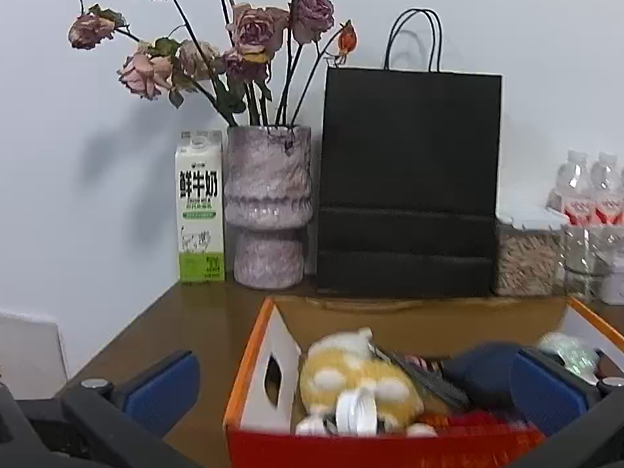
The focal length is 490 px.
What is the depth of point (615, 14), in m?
0.708
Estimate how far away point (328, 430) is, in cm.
35.1
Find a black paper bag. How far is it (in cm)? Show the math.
Position in the image: (409, 159)
Edge pixels: (322, 151), (498, 157)
Apparent span = √((498 - 322)² + (157 - 151)²) = 176 px
Actual span ≈ 24.9 cm
Depth = focal length × actual span / apparent span = 490 × 24.9 / 176 = 69.3 cm
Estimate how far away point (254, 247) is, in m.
0.718
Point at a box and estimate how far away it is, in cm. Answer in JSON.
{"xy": [267, 454], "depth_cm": 27.3}
